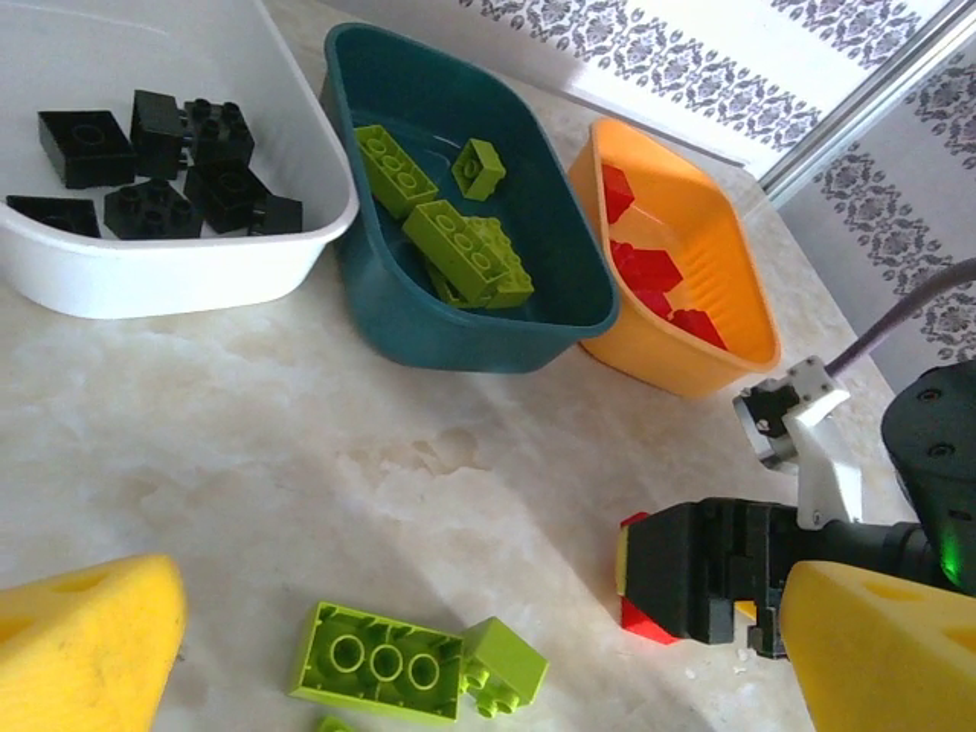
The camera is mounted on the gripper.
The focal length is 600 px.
- Would the lime green brick at (507, 670) need a longer hook than the green lego at (401, 186) to pull it in to the camera?
a) yes
b) no
- b) no
- If this image loads line by line from the top down, which of the green lego at (401, 186) or the lime green brick at (507, 670) appears on screen first?
a) the green lego
b) the lime green brick
- a) the green lego
